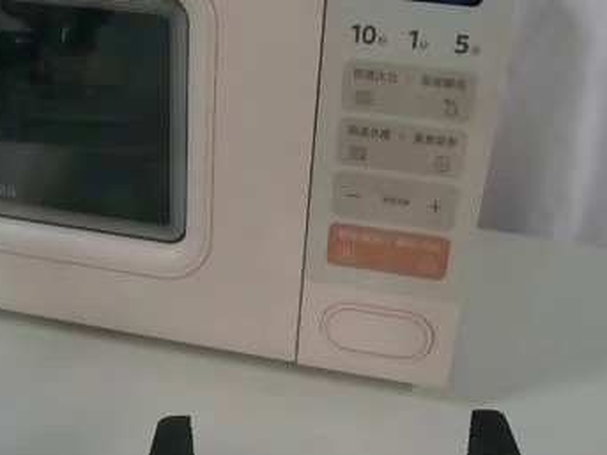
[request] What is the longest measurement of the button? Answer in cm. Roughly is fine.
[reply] The span of the button along its longest direction is 6 centimeters.
